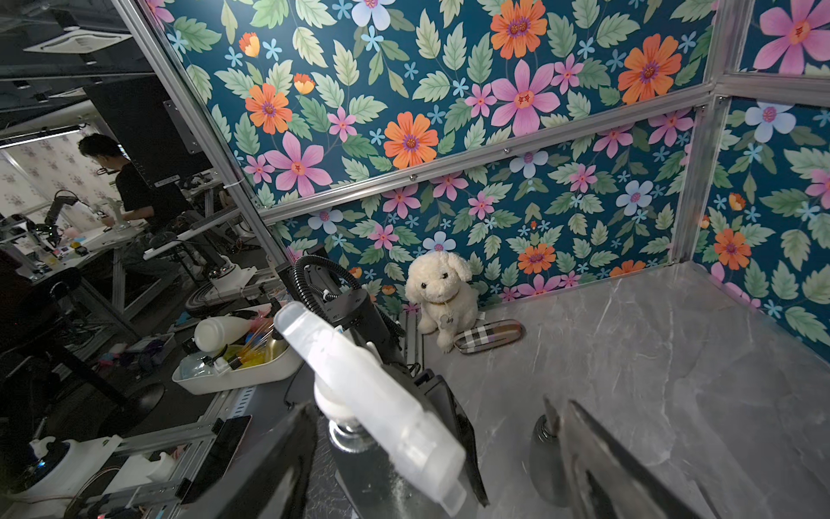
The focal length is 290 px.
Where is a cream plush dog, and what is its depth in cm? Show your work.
Pixel: (439, 289)
Edge pixels: (427, 253), (456, 333)
Size in the image = √((456 - 427)² + (333 - 253)²) = 85 px
Actual size ≈ 19.8 cm
Depth = focal length · actual size / size in the image = 290 · 19.8 / 85 = 67.6 cm
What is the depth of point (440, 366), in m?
0.698
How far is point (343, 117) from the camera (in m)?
0.594
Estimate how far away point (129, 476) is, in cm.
67.0
